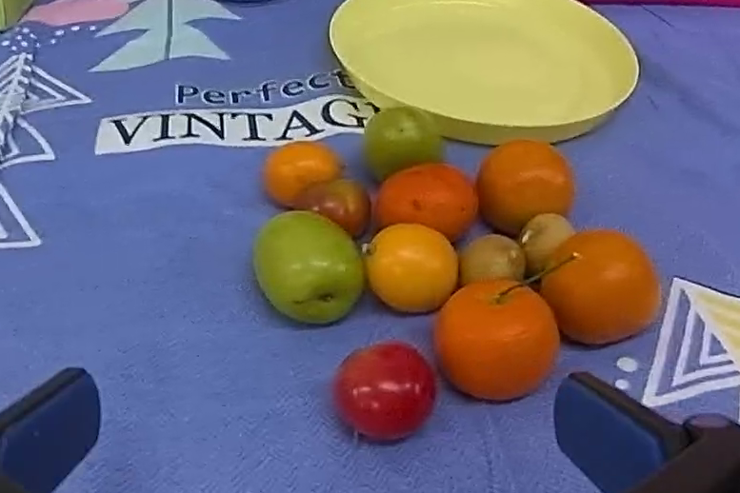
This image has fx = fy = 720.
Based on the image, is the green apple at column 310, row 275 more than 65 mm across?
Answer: Nope
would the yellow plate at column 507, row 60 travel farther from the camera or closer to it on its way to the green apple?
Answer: Closer
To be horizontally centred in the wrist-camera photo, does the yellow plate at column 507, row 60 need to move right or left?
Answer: Left
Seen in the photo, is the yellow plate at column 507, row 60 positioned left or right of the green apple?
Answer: Right
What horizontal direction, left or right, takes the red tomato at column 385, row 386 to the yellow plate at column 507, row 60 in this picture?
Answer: Right
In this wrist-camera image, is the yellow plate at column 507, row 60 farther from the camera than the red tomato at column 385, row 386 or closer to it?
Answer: Farther
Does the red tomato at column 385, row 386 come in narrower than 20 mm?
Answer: Nope
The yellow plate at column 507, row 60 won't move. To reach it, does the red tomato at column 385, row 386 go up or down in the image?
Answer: Up
